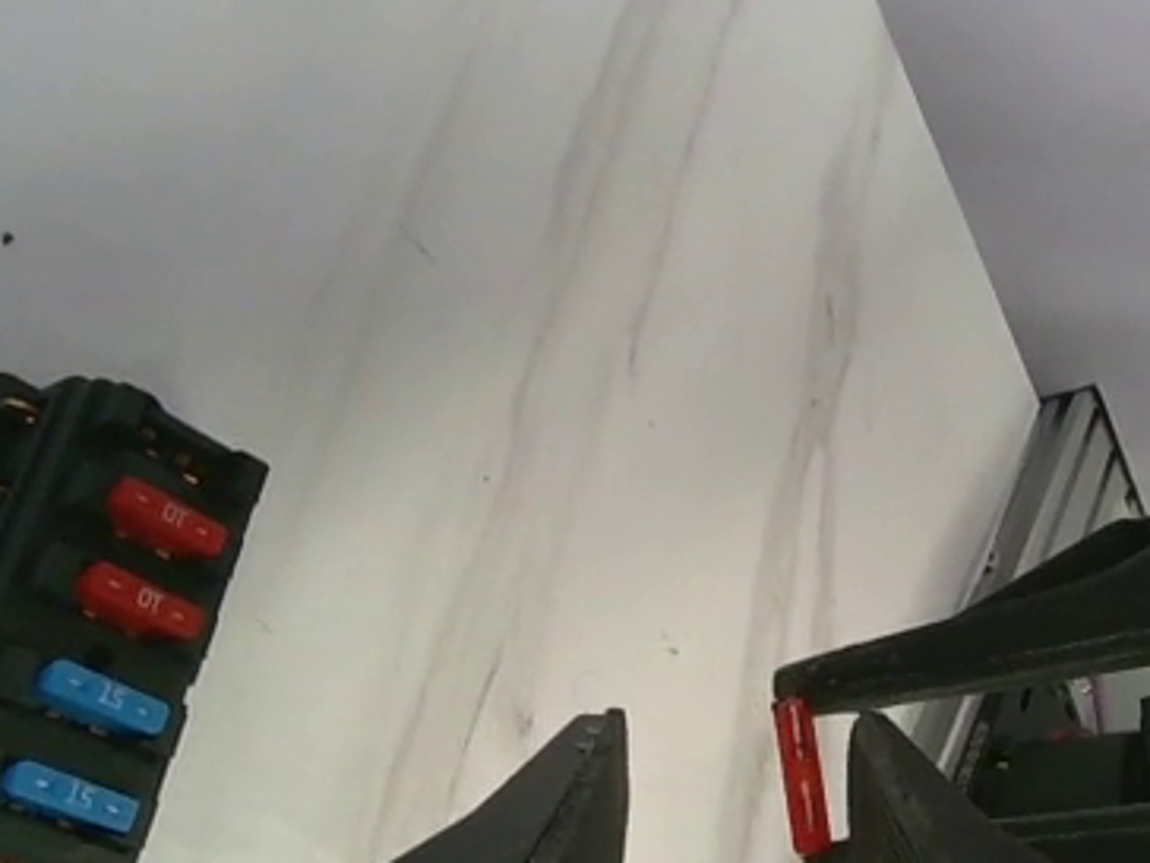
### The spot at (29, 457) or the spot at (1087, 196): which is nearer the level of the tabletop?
the spot at (29, 457)

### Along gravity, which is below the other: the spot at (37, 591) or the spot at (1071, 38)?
the spot at (37, 591)

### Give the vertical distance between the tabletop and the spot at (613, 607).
0.0 cm

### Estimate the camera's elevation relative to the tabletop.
22.2 cm

